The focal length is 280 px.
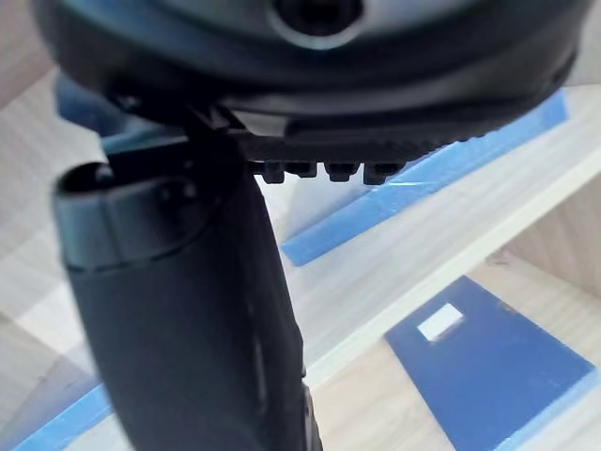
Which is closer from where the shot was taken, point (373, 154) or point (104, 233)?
point (104, 233)

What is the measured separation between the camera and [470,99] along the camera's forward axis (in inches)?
2.02

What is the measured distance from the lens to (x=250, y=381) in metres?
0.062

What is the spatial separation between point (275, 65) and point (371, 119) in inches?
0.82

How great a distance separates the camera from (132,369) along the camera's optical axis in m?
0.058

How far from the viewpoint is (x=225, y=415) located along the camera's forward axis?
6.2 centimetres

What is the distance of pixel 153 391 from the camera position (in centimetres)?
6.0

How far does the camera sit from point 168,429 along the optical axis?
0.204ft

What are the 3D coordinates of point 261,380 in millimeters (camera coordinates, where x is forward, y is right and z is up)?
(64, -10, -34)

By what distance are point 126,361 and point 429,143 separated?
0.267ft

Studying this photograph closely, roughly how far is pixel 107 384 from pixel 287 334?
42mm

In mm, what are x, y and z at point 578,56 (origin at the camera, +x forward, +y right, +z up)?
(219, 218, 140)

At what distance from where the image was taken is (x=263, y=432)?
6.6cm

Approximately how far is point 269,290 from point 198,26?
5.3 cm

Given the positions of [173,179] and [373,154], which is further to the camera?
[373,154]

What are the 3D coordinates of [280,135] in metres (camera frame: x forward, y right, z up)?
(0.060, -0.006, 0.020)

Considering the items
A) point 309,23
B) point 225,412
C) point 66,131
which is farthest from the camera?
point 66,131

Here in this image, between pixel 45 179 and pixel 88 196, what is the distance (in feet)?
1.157

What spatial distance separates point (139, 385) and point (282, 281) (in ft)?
0.129

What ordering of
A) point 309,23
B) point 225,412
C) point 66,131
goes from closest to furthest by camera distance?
1. point 309,23
2. point 225,412
3. point 66,131

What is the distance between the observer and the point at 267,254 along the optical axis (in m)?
0.069

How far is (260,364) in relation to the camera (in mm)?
63

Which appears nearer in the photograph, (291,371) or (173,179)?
(173,179)
